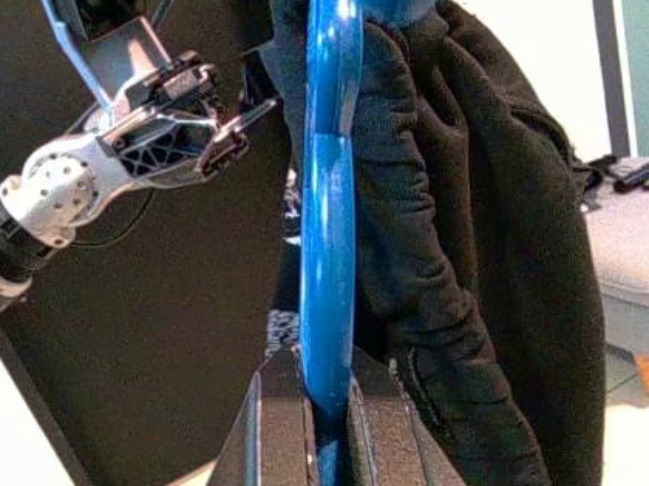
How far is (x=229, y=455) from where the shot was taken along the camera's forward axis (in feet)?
0.245

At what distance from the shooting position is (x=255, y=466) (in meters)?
0.069

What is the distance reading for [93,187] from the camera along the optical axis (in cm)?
36.0

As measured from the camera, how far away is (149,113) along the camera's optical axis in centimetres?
32.9

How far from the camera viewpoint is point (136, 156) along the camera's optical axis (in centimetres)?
34.1

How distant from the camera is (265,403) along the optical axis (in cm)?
7.8

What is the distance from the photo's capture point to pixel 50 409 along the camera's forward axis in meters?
1.056

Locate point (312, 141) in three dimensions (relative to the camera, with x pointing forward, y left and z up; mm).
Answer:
(91, 2, 15)

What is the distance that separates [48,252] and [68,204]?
42mm

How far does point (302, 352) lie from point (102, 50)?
0.301 metres

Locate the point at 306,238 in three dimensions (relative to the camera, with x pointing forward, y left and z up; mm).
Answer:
(93, 3, 1)

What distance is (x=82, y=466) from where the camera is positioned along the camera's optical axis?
105.2cm

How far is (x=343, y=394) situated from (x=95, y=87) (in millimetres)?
308

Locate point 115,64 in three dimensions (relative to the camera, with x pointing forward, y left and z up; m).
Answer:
(0.338, 0.115, 0.099)

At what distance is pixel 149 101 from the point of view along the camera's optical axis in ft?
1.076
